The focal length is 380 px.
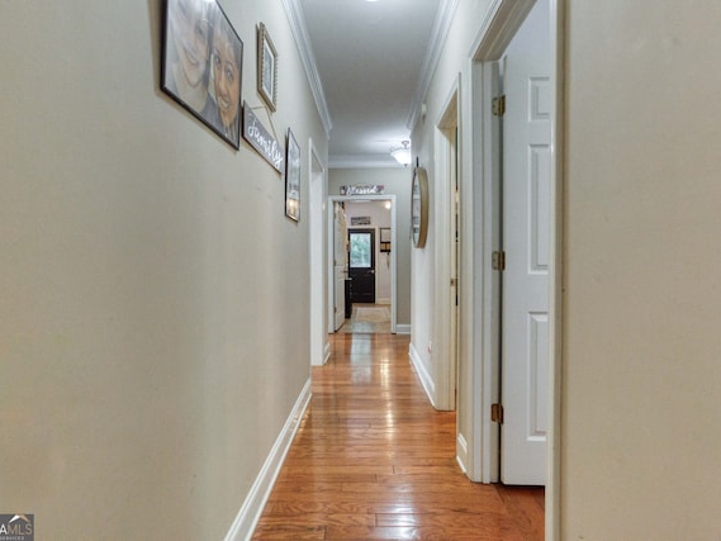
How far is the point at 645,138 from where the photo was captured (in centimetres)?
73

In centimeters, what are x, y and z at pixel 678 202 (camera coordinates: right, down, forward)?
(54, -12, 65)

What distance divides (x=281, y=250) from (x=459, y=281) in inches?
39.3

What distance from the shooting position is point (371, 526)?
1525 millimetres

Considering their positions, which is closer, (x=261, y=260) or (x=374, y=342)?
(x=261, y=260)

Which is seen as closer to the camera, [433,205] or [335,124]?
[433,205]

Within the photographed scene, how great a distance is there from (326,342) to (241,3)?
3.29 metres

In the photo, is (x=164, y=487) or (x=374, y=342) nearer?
(x=164, y=487)

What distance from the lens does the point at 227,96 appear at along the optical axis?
1.25 m

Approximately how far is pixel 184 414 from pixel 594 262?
1.08 m

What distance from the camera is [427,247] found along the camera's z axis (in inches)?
132

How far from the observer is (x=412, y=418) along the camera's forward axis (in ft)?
8.55

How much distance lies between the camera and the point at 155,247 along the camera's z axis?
87 cm

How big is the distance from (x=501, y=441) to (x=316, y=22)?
2683 mm

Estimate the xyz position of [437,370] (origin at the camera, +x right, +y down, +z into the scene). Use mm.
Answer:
(562, 730, 2792)

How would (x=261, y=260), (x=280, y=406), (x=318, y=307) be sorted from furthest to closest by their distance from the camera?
1. (x=318, y=307)
2. (x=280, y=406)
3. (x=261, y=260)

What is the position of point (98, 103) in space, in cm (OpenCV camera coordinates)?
(-46, -29, 67)

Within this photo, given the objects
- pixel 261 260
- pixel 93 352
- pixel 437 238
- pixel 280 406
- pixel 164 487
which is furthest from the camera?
pixel 437 238

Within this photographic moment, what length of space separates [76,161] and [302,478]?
5.68ft

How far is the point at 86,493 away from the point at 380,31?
2.82m

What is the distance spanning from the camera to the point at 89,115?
2.14ft

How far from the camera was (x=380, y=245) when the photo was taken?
1071cm

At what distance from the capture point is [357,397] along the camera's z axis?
9.91ft
